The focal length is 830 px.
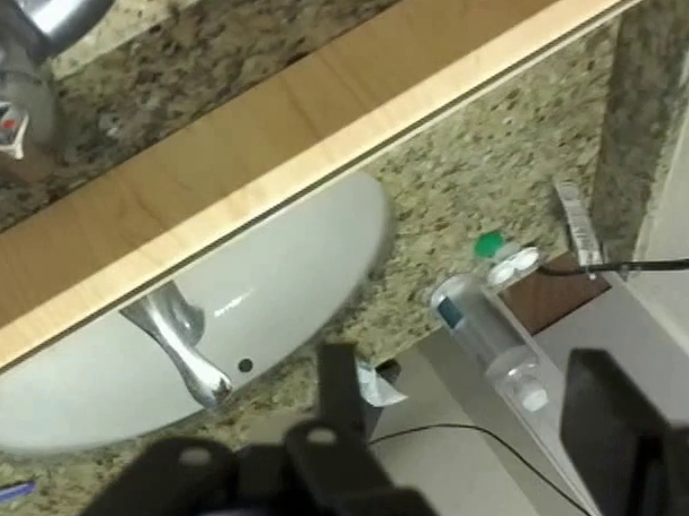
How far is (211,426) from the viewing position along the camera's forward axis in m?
0.785

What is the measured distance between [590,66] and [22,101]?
0.435m

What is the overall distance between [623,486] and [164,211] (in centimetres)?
32.7

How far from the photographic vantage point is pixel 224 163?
0.438 m

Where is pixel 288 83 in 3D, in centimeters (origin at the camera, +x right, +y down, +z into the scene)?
(-3.1, -9.5, 45.8)

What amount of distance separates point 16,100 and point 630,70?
1.485 feet

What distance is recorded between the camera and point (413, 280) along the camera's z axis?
76.3cm

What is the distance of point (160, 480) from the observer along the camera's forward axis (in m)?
0.110

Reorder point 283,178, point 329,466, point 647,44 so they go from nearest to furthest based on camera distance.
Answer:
point 329,466, point 283,178, point 647,44

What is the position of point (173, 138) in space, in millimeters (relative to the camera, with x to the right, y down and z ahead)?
(-93, -65, 453)

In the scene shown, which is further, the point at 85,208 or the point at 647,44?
the point at 647,44

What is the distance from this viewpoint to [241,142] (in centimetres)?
44.3

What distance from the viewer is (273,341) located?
715mm

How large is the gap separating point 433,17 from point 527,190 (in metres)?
0.323

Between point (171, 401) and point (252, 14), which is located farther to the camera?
point (171, 401)

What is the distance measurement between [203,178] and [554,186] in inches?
16.89

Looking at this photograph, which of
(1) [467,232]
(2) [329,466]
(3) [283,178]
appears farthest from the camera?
(1) [467,232]

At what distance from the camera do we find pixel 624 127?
704mm

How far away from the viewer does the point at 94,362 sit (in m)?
0.623

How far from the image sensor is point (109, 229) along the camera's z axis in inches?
17.05

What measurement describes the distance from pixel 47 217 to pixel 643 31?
428mm

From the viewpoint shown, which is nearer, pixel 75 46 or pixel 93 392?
pixel 75 46

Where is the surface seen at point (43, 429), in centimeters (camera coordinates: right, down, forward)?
(-24.0, 13.7, 65.1)
